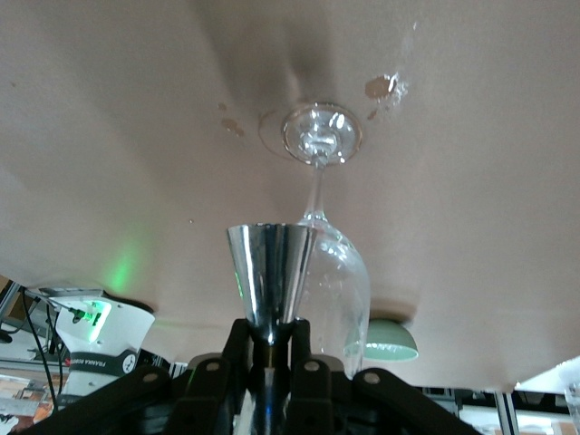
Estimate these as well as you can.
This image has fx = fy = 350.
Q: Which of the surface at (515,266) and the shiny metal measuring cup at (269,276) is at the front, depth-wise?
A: The shiny metal measuring cup at (269,276).
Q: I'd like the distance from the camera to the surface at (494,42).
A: 221 millimetres.
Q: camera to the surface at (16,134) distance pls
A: 340 millimetres.
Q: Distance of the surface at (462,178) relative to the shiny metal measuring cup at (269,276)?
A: 262 millimetres.
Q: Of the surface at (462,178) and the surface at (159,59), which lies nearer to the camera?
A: The surface at (159,59).
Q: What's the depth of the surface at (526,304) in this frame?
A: 554 millimetres.
